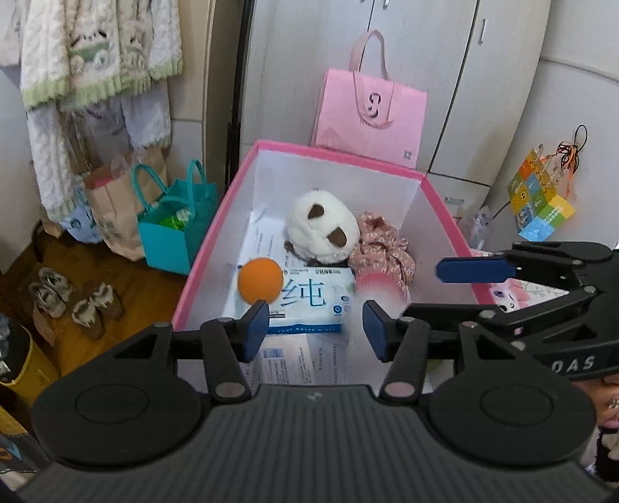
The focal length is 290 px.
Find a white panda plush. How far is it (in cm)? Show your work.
Pixel: (321, 228)
Endpoints: (285, 225), (359, 230)
Size in the image = sqrt((359 - 285)**2 + (230 - 225)**2) = 74 px
Physical size ~ 7.9 cm
Distance from the camera = focal length * physical size / size in the image = 290 * 7.9 / 74 = 31.0 cm
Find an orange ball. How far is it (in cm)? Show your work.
Pixel: (260, 281)
Endpoints: (236, 282), (284, 279)
Size in the image = sqrt((284 - 236)**2 + (282 - 279)**2) = 48 px
Physical size ~ 4.2 cm
Distance from the camera = focal length * physical size / size in the image = 290 * 4.2 / 48 = 25.4 cm
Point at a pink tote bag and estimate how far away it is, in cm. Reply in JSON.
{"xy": [370, 116], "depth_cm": 78.1}
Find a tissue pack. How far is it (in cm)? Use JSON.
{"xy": [310, 304], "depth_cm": 25.7}
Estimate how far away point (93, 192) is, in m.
0.711
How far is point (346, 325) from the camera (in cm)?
24.4
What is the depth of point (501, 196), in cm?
101.6
